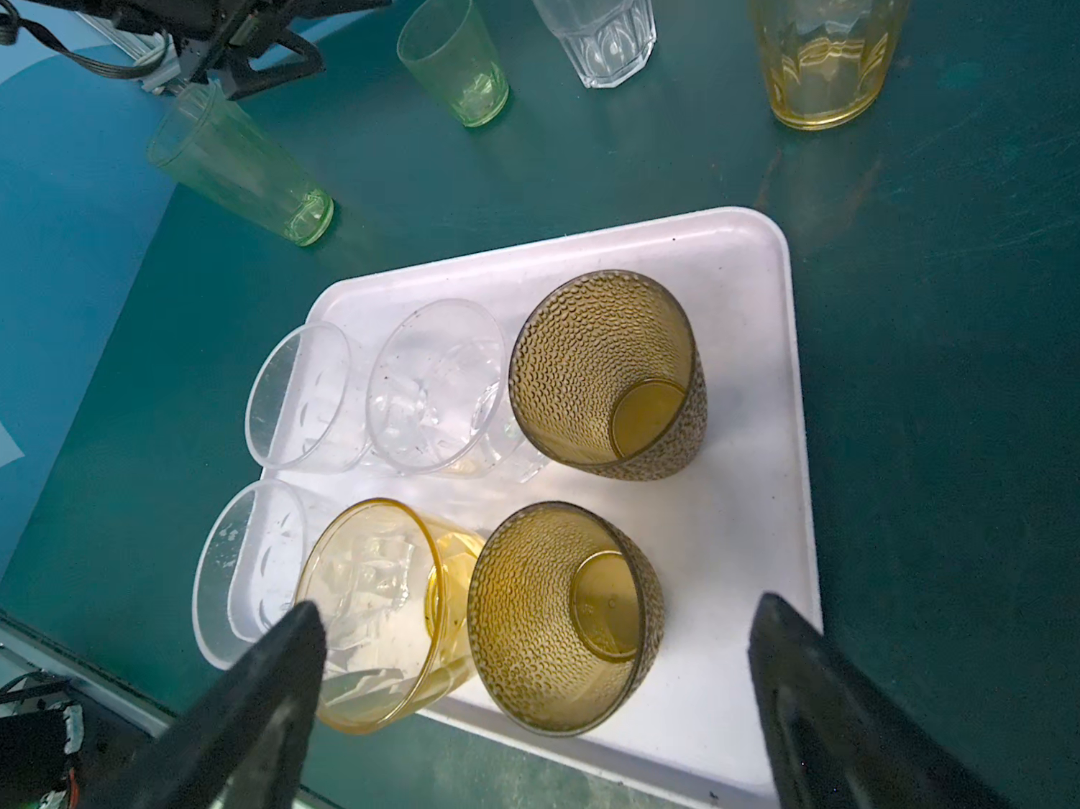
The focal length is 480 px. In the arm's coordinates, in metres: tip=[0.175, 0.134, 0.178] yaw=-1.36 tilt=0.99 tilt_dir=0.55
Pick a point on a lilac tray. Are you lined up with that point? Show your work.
Lilac tray: pixel (751, 413)
Spot straight below the gripper: (648, 625)
Offset right in the image ≈ 0.045 m
Offset up in the image ≈ 0.091 m
Image right, in the arm's axes = (cos(yaw), sin(yaw)) = (cos(-1.36), sin(-1.36)) = (0.209, -0.978)
Image up, in the arm's axes = (-sin(yaw), cos(yaw)) = (0.978, 0.209)
Move = offset right × image right + offset up × image up = 0.045 × (0.209, -0.978) + 0.091 × (0.978, 0.209) = (0.098, -0.025) m
Target = tip + move = (0.175, 0.134) + (0.098, -0.025) = (0.273, 0.109) m
Length of the move = √(0.098² + (-0.025)²) = 0.101 m
Lined up (within 0.02 m)? 0.101 ≥ 0.02, so no
